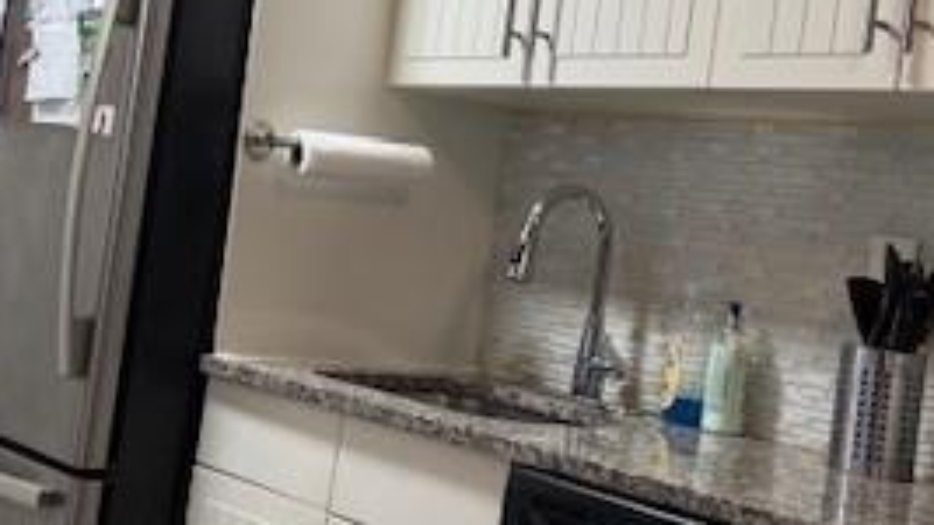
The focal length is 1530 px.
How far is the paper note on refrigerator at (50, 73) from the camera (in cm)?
282.6
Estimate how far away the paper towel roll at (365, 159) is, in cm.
273.6
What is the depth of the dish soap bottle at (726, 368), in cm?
252.0
